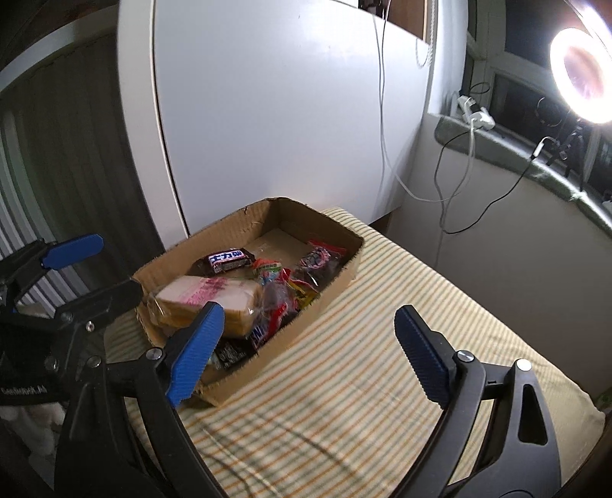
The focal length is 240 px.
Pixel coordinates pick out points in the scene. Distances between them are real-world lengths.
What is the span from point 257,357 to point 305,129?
314 millimetres

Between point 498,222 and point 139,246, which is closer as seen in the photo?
point 139,246

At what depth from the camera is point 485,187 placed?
45.9cm

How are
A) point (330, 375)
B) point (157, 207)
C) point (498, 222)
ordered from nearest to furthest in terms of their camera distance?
point (330, 375), point (157, 207), point (498, 222)

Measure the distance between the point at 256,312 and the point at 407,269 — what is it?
0.778 ft

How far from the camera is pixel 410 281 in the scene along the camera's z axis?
0.32 m

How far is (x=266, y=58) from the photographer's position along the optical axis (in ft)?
0.74

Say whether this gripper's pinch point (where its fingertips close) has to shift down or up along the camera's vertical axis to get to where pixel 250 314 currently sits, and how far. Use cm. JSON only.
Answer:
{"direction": "down", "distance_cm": 2.9}

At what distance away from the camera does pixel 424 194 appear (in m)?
0.62

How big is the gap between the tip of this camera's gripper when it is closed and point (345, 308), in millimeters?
166

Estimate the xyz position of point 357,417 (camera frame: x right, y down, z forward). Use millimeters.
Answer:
(48, 170, 179)

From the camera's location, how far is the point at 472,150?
0.45 meters

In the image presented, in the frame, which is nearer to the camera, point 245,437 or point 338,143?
point 245,437

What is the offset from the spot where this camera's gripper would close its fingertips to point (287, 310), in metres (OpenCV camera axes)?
(-0.020, 0.027, 0.085)

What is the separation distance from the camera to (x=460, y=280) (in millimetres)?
613

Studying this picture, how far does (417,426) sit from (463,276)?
57.4 cm

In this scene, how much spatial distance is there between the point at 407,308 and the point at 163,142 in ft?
0.91

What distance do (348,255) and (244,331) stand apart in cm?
17.3

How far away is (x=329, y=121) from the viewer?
354 millimetres

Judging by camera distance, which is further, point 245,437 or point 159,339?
point 159,339

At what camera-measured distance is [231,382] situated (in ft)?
0.53

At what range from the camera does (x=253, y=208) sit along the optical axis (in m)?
0.34

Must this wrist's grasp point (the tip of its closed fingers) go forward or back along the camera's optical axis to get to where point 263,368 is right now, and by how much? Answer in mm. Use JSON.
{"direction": "forward", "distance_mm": 87}

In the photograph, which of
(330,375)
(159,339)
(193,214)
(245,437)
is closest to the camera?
(245,437)

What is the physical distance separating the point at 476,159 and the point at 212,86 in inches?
23.03

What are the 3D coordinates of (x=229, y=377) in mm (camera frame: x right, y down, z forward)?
(-60, 103, 152)

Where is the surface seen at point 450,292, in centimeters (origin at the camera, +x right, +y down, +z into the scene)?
(21.1, 7.4, 29.7)
